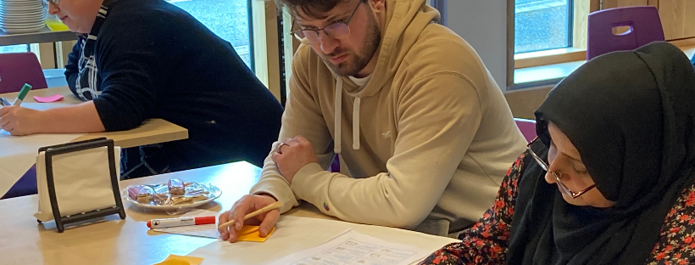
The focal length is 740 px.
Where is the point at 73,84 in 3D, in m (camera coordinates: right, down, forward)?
(-1.01, -0.18, 2.71)

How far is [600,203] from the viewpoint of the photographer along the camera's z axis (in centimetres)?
106

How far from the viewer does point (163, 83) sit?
229cm

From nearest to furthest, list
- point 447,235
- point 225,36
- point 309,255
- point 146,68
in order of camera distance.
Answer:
point 309,255, point 447,235, point 146,68, point 225,36

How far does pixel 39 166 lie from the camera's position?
4.72ft

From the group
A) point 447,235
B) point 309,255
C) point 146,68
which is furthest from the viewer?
point 146,68

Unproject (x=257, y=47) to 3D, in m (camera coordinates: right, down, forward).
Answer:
(-0.49, -0.46, 3.99)

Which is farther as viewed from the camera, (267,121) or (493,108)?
(267,121)

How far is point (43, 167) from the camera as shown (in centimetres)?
144

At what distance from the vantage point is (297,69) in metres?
1.77

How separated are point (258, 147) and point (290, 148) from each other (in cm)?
79

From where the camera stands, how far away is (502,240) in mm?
1292

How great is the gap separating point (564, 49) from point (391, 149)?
11.0ft

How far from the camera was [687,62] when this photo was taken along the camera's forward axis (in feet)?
3.31

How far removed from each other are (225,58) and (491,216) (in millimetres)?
1335

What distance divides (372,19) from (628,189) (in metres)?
0.71

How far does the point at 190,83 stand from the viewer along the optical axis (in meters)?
2.37

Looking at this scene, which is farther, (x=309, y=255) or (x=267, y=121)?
(x=267, y=121)

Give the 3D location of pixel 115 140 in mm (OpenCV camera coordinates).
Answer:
(-647, 22, 2062)

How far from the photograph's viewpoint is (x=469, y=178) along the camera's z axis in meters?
1.57

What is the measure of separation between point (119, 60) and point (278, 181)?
0.87 m

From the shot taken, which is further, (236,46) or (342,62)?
(236,46)

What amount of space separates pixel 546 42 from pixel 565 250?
3.70m
